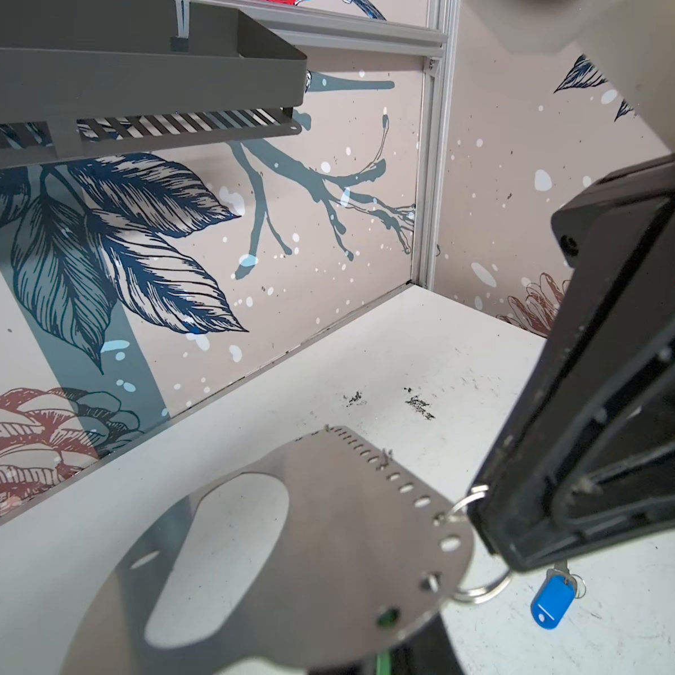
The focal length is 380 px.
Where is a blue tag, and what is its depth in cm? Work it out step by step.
Pixel: (553, 598)
Edges: (538, 624), (565, 581)
Size in pixels = √((565 − 538)² + (624 − 581)²) = 51 px
Real size ≈ 4.3 cm
Depth = focal length × real size / size in pixels = 380 × 4.3 / 51 = 32.0 cm
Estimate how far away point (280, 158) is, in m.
0.540
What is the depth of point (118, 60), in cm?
23.4
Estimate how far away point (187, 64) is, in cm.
26.4
